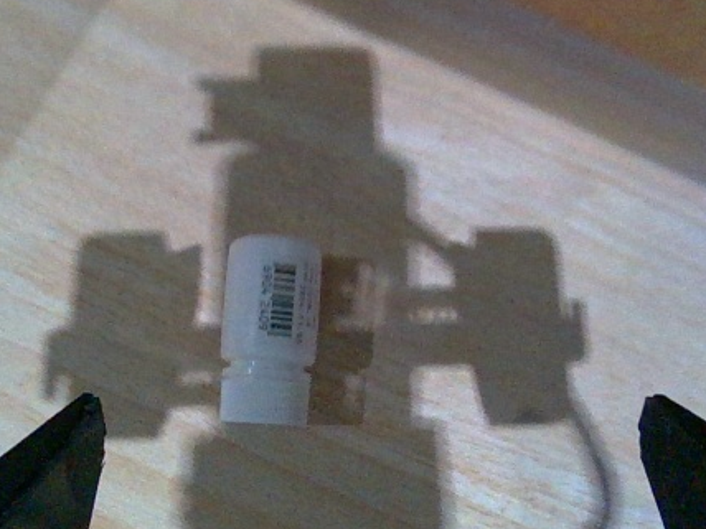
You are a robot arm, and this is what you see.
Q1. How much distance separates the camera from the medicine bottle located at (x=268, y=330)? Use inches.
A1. 7.6in

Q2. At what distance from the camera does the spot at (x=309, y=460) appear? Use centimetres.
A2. 20.9cm

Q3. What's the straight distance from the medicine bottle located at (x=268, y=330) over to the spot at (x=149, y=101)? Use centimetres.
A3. 10.5cm

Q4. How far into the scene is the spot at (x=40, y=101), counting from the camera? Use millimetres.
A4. 234mm

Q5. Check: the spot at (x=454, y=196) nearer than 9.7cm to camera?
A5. Nope

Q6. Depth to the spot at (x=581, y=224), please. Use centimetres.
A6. 24.4cm

